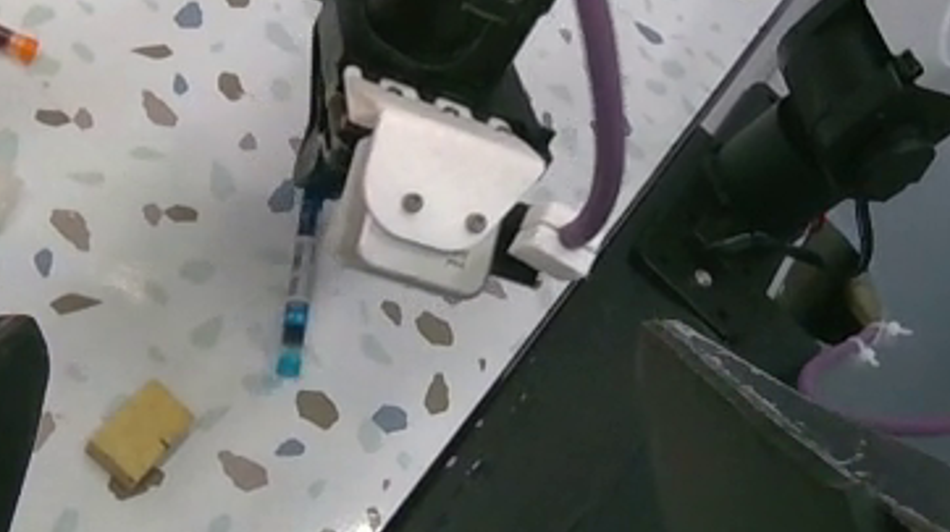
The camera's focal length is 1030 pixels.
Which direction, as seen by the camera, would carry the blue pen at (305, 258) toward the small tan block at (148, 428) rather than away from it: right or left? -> Left
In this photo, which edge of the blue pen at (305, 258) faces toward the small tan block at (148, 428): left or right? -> Left
